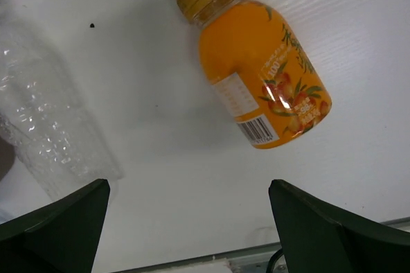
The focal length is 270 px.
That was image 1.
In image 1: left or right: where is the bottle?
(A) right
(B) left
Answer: (B) left
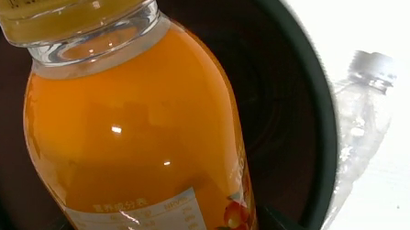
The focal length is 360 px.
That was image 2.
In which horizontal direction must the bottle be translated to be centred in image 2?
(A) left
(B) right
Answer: (B) right
